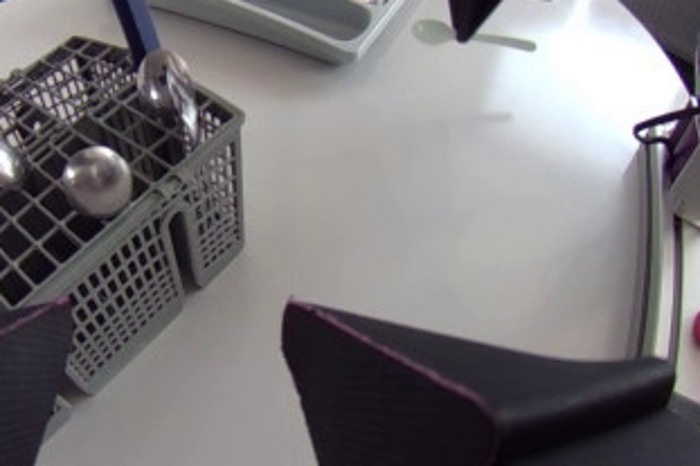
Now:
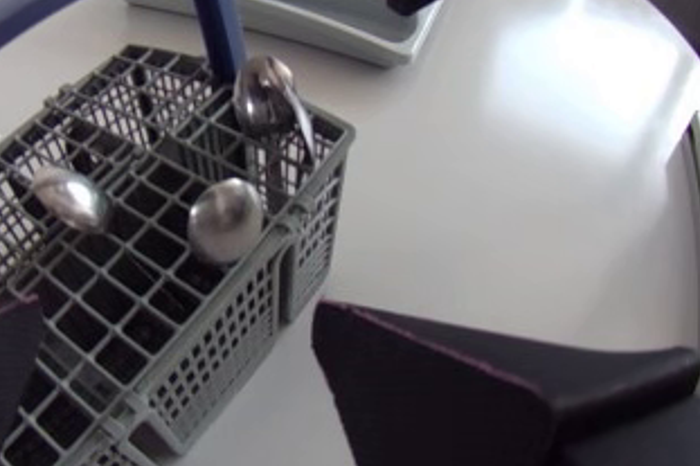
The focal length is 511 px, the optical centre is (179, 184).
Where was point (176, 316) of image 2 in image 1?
[61, 257]
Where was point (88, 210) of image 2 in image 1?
[8, 171]
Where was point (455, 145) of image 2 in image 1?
[390, 139]
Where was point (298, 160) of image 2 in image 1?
[190, 140]
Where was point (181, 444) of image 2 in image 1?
[87, 383]
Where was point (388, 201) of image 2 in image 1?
[313, 187]
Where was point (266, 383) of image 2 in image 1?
[174, 341]
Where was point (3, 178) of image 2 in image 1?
out of view
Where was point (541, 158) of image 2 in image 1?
[478, 156]
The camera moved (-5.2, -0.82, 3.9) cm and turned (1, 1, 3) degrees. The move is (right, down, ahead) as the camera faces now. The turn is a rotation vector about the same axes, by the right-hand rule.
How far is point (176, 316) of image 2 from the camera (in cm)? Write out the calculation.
Match in image 1: (61, 257)
Lens distortion: small
Corrected for the turn = (61, 257) rotated by (-1, -1, -3) degrees = (55, 273)
Shift in x = 55 - 176 = -121 px
Pixels from centre = 55 - 179 = -124 px
Depth = (focal length × move right - pixels from centre × move ahead) / shift = (511 × (-5.2) - (-124) × 3.9) / (-121) = (-2657.2 - (-483.6)) / (-121) = -2173.6 / (-121) = 18.0 cm
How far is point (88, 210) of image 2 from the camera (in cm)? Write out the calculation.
Match in image 1: (8, 171)
Lens distortion: too large to triangulate
Estimated depth ≈ 19.1 cm
